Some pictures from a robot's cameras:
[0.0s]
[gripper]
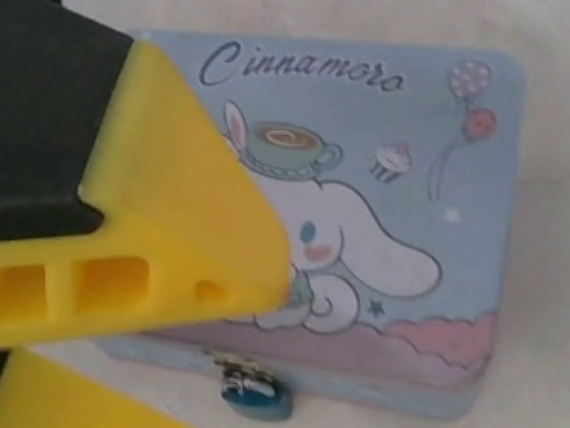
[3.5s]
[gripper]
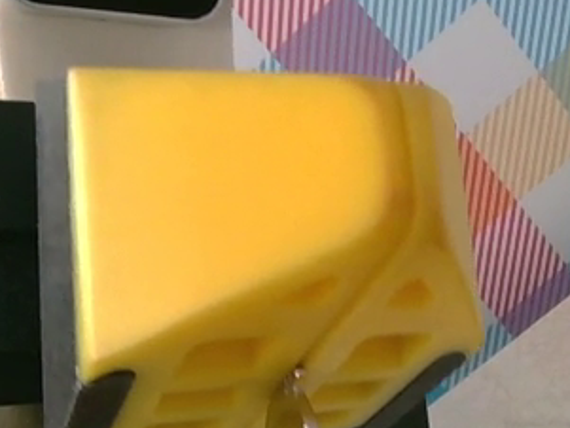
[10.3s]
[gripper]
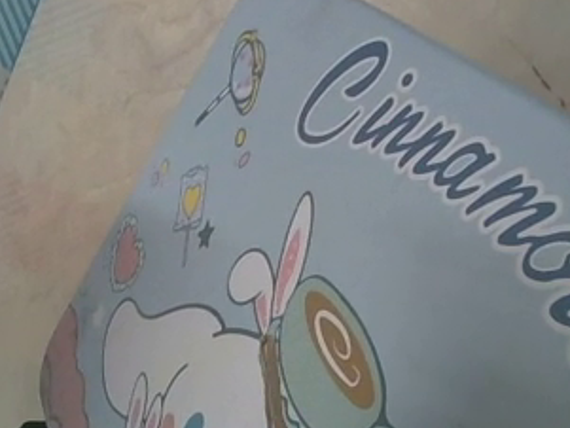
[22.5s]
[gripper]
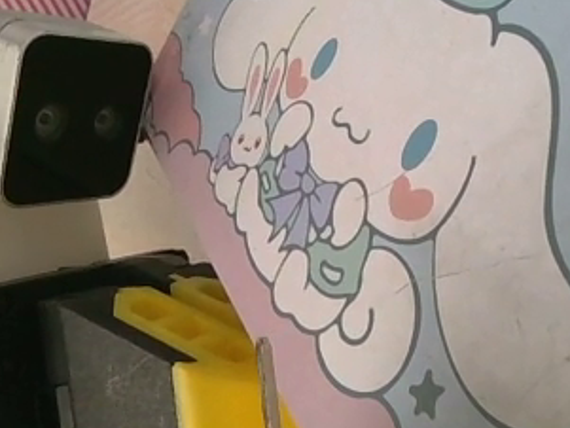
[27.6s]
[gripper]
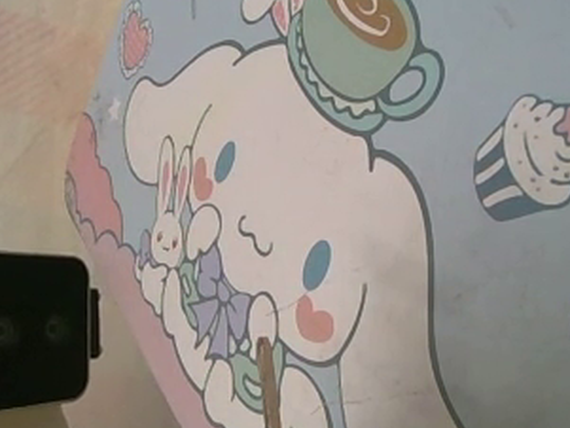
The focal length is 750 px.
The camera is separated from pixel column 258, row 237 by 12.9 centimetres.
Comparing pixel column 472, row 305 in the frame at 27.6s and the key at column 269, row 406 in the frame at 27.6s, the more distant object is the key at column 269, row 406 in the frame at 27.6s.
